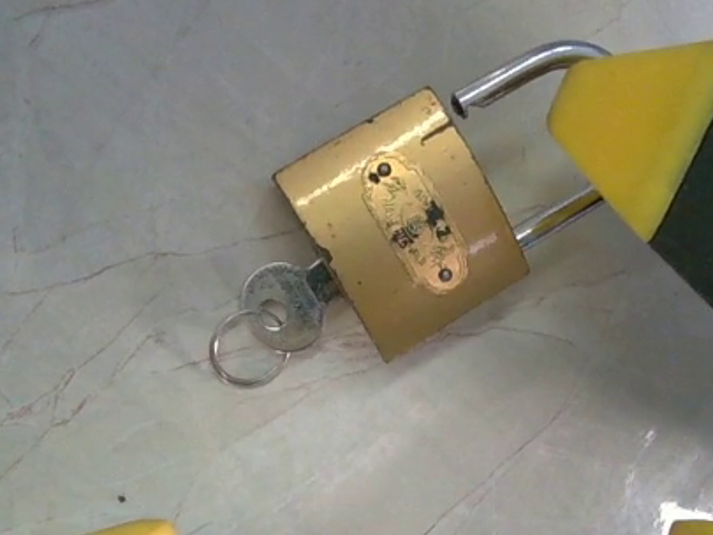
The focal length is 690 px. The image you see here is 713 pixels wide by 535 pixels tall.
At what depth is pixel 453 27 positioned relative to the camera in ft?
0.59

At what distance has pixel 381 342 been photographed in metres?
0.15

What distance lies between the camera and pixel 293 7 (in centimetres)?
16.2

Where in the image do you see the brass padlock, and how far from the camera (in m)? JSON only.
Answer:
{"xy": [402, 226], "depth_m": 0.145}

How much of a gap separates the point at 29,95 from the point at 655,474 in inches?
7.65

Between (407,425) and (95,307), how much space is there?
7.6 centimetres

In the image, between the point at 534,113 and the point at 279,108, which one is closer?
the point at 279,108

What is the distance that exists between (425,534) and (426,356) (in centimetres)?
4.5

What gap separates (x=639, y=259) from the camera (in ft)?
0.67

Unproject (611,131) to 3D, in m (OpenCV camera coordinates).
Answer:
(0.046, -0.025, 0.122)

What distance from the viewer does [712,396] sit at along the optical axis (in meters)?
0.22

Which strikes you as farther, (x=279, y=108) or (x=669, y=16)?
(x=669, y=16)

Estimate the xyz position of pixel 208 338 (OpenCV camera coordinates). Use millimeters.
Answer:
(-31, 15, 150)

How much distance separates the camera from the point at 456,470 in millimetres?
174

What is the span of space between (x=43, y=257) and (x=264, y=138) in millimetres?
52

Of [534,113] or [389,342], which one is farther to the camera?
[534,113]

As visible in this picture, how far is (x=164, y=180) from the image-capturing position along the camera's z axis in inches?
5.83

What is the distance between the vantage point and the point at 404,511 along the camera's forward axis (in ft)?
0.55
